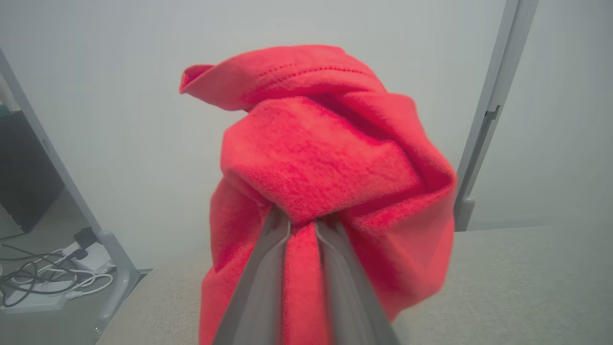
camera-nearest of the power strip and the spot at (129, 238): spot at (129, 238)
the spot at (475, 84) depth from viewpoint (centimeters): 50
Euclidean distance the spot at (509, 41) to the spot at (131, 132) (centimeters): 82
